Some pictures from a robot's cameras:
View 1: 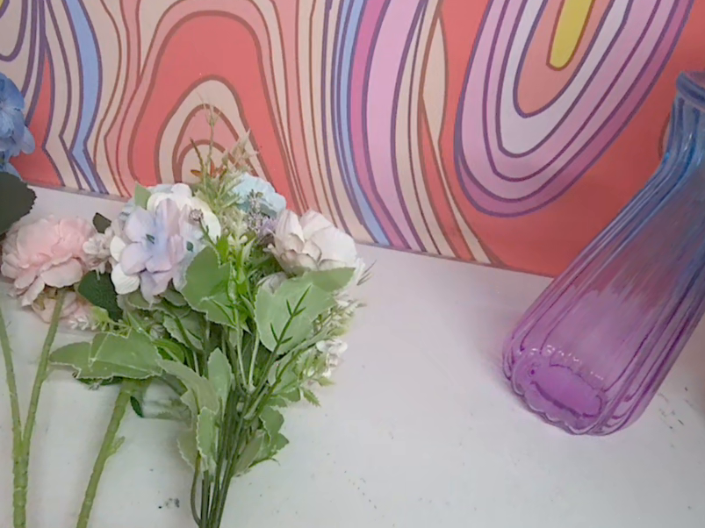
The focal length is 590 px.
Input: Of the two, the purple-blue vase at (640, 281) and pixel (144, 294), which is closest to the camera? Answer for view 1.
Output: pixel (144, 294)
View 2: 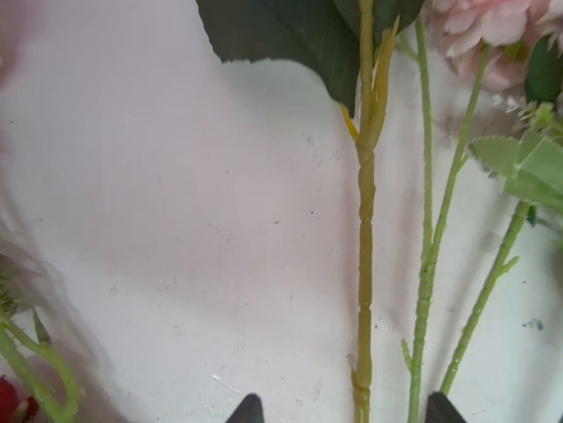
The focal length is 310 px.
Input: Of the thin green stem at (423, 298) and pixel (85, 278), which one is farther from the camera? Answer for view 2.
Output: pixel (85, 278)
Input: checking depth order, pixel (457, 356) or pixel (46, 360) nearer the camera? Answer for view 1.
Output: pixel (46, 360)
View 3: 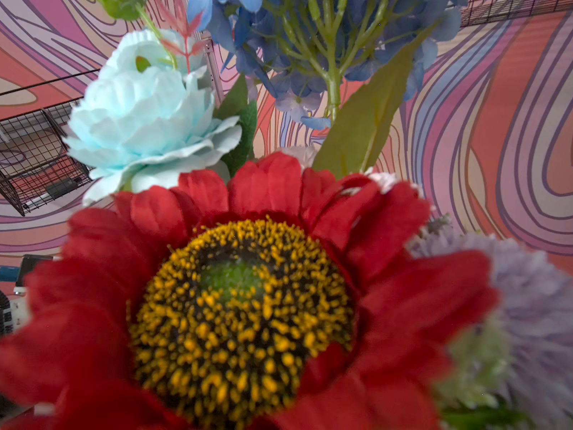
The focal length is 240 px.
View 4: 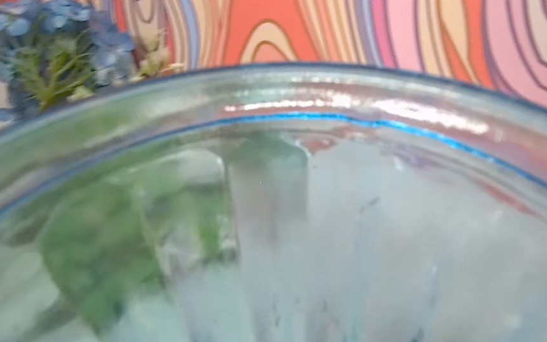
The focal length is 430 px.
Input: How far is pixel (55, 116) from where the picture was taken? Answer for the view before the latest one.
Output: 429 mm
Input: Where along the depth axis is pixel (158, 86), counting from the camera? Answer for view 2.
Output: 207 mm
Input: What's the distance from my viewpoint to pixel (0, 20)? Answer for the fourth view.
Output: 465 mm
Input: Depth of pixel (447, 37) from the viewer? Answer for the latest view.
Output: 410 mm
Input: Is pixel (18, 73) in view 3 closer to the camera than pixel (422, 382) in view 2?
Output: no
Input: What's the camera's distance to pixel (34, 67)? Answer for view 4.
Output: 491 mm
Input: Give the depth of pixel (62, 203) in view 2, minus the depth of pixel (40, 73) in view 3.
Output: -224 mm
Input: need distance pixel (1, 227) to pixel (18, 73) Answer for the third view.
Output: 293 mm
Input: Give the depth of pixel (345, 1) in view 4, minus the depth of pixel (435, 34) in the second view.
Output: 249 mm
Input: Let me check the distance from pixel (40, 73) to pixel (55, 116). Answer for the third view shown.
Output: 84 mm
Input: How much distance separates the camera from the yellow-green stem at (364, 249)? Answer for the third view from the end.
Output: 156 mm
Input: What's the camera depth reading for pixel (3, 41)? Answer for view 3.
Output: 371 mm
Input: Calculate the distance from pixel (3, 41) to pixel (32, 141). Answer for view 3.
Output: 166 mm
